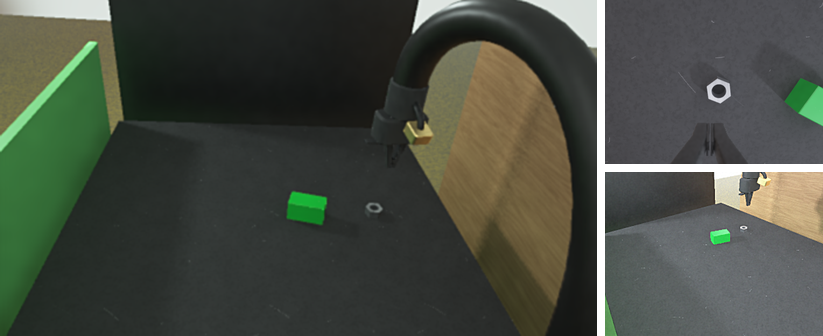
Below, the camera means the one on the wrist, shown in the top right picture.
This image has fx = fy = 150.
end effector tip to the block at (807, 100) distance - 15 cm
